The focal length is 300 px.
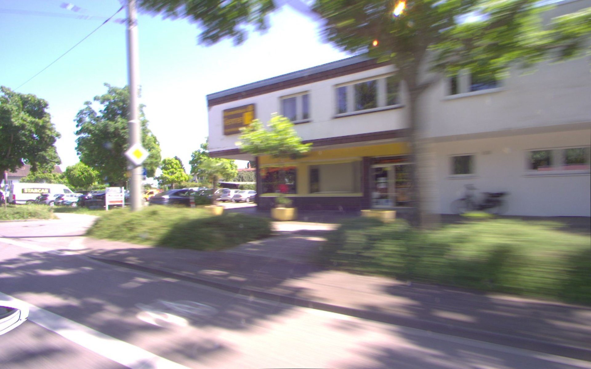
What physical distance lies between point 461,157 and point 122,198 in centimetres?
2316

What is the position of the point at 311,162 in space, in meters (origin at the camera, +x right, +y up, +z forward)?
(0.90, 1.49, 17.00)

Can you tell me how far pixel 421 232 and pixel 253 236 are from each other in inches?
177

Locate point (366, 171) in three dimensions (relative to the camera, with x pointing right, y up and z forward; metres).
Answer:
(3.58, 0.91, 15.27)

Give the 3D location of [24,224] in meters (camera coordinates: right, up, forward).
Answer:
(-13.77, -1.65, 15.32)

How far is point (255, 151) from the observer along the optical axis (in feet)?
42.0

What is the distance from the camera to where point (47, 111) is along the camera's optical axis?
22454 mm

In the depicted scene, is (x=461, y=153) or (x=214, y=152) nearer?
(x=461, y=153)

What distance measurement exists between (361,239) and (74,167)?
62.3 meters

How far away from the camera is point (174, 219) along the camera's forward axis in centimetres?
895

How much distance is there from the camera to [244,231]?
8328 mm

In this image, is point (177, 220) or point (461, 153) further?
point (461, 153)

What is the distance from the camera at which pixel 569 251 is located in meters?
4.13

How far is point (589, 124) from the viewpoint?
9551 millimetres

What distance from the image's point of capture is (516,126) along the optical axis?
10.3 metres

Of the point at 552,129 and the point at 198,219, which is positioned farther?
the point at 552,129

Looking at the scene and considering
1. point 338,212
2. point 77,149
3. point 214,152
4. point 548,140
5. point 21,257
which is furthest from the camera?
point 77,149

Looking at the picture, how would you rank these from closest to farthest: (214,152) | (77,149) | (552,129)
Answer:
1. (552,129)
2. (214,152)
3. (77,149)

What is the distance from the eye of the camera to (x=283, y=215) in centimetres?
1277

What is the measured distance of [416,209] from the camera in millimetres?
5924

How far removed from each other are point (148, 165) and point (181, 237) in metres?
18.8

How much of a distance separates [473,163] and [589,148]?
3.61 meters

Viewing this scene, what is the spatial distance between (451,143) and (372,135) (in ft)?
11.3
